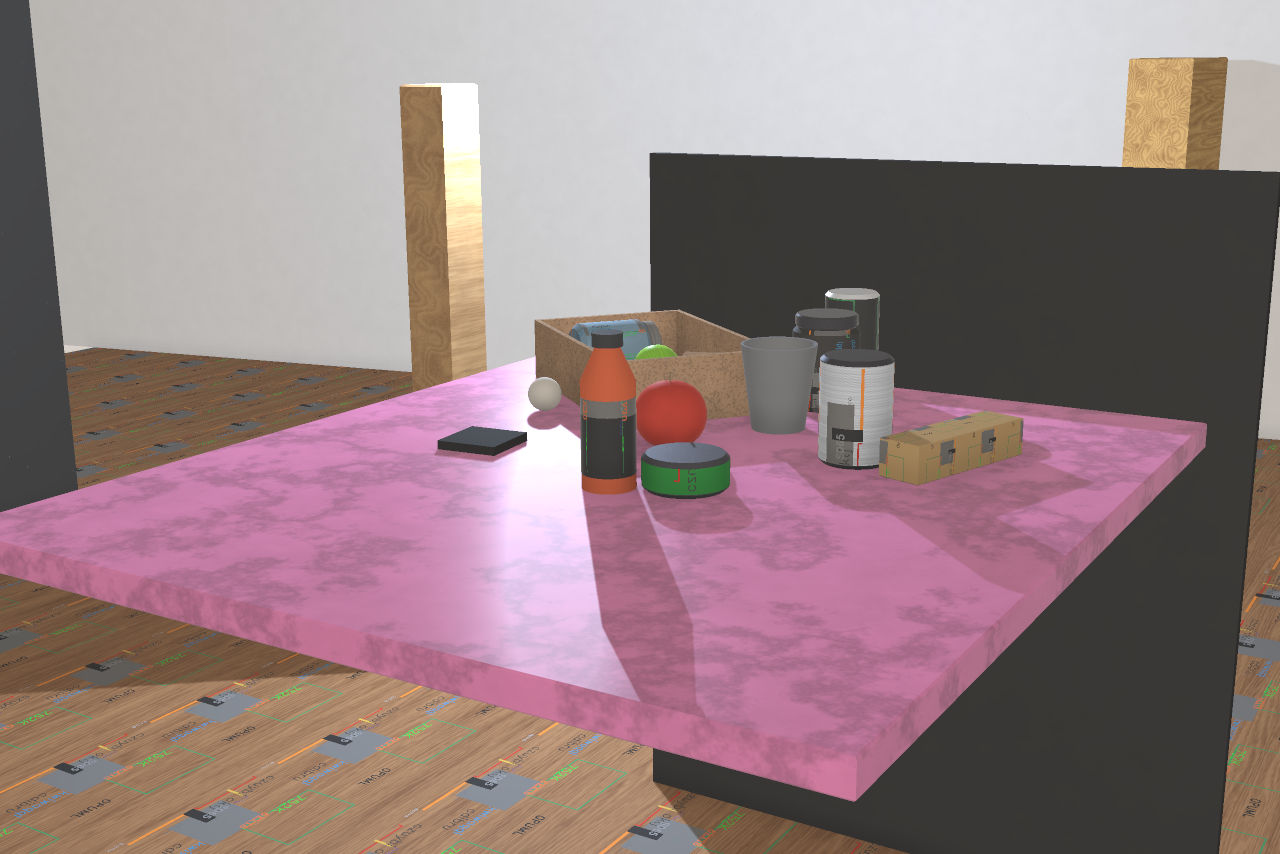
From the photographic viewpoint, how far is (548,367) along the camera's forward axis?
1892 millimetres

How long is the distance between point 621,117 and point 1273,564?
2.72m

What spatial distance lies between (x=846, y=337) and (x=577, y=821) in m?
1.06

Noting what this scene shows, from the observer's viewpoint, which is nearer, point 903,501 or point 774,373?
point 903,501

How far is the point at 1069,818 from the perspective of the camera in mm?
2158

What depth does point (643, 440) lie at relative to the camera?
1.62 metres

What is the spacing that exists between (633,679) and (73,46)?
5.83 meters

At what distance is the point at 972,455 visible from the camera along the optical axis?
58.98 inches

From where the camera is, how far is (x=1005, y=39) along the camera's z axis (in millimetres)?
4771

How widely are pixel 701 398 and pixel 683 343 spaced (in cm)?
41.0

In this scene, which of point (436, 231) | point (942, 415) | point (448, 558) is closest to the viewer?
point (448, 558)

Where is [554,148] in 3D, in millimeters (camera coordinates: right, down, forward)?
(-307, -1002, 5423)

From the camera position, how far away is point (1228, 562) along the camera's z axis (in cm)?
196.4

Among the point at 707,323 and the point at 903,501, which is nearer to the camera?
the point at 903,501

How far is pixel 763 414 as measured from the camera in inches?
64.72

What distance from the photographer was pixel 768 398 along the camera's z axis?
1.63m

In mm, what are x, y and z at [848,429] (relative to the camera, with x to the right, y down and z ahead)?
(206, 2, 1493)
